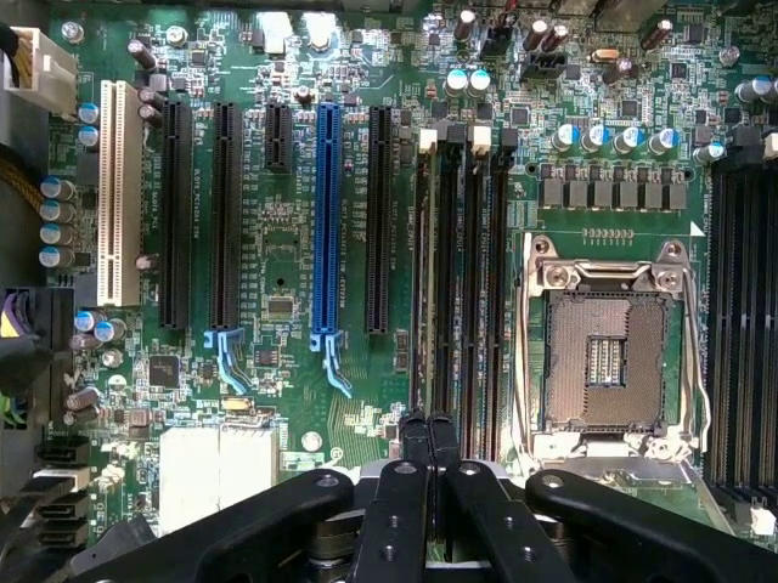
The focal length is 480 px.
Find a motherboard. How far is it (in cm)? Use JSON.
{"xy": [342, 221], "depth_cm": 19.6}
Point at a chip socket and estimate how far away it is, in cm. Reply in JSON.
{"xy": [605, 337], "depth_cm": 19.7}
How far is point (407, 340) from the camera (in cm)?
19.7
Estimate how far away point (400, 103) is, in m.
0.20
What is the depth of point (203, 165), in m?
0.20
